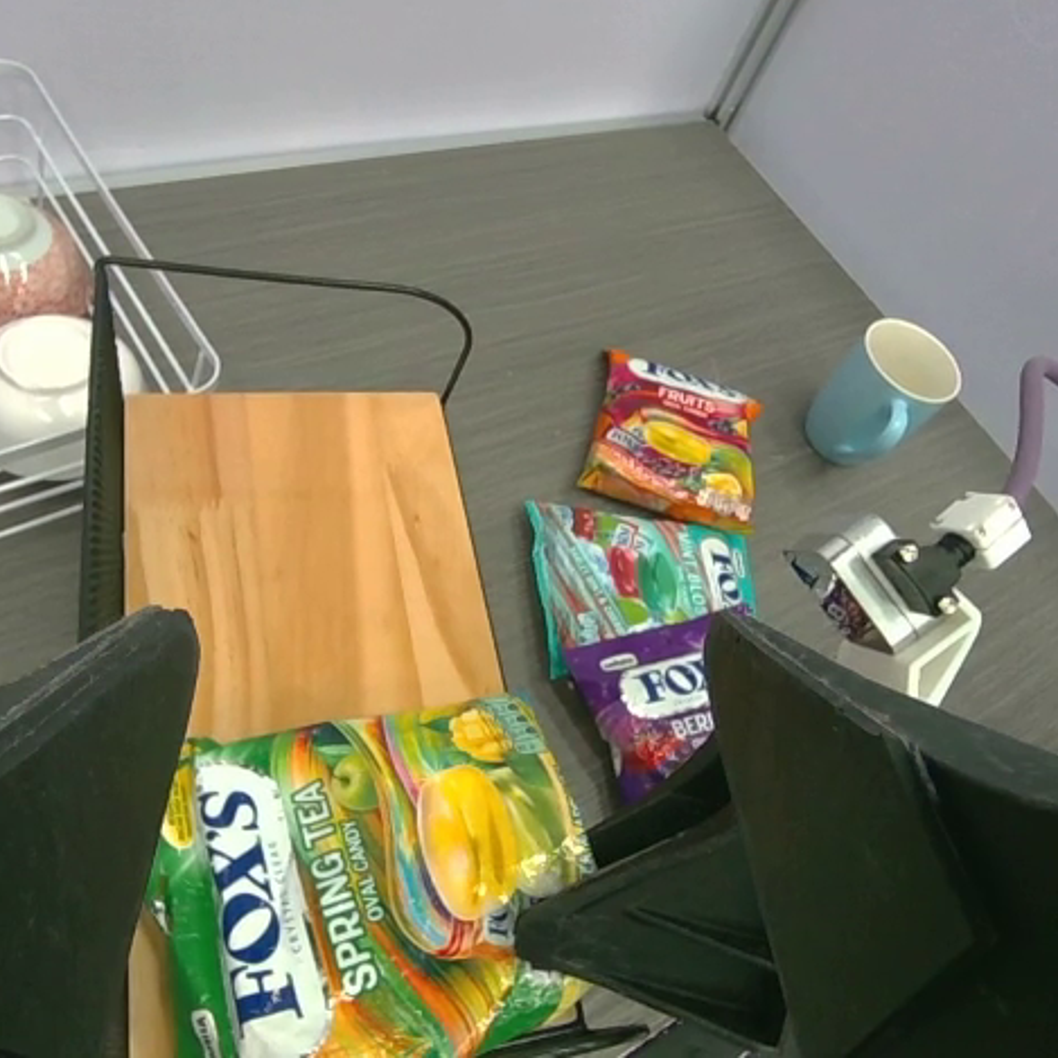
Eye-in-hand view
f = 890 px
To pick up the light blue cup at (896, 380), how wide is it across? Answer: I'd estimate 7.6 cm.
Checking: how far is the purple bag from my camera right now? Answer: Approximately 53.1 cm.
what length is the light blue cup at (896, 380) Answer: About 12.4 cm, I think.
